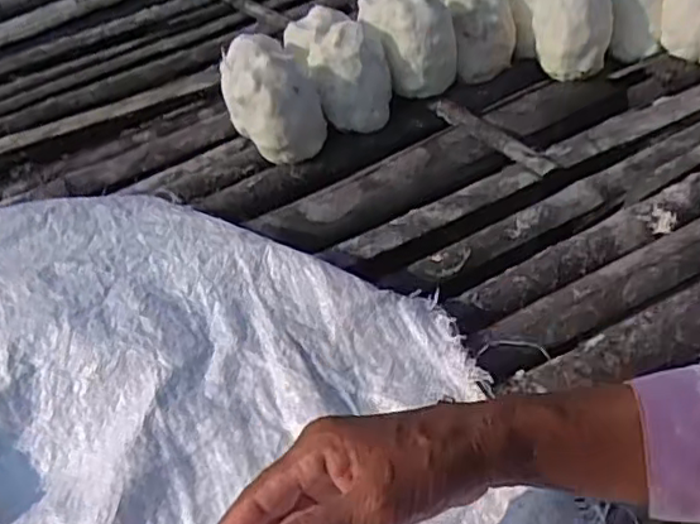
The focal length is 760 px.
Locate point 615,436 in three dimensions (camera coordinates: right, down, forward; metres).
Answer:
(0.129, 0.084, 0.361)

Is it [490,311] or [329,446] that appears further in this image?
[490,311]

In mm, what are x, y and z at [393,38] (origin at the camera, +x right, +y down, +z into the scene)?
(44, -221, 767)

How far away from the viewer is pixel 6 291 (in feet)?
2.11

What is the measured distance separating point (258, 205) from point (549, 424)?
1.528 ft

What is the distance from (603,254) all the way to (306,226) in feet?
0.87

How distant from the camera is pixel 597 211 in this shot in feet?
2.22

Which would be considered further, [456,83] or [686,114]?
[456,83]

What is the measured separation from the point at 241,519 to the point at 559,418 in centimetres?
16.0

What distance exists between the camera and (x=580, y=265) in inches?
24.92

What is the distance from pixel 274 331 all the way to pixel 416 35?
350 mm

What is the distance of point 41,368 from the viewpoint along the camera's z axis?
1.979 feet

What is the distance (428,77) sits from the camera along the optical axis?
786mm

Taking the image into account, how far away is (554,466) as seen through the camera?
0.36m

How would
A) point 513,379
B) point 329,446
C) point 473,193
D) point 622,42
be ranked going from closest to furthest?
point 329,446 → point 513,379 → point 473,193 → point 622,42

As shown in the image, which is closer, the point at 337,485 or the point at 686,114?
the point at 337,485

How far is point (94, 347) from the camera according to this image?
601mm

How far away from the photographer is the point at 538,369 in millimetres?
542

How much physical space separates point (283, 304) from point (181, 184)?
0.837 feet

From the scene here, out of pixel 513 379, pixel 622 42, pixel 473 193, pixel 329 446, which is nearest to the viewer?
pixel 329 446

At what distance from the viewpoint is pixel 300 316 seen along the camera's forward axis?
0.60m

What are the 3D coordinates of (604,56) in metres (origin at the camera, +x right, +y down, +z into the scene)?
(0.261, -0.211, 0.780)

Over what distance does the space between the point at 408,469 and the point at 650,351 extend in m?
0.27
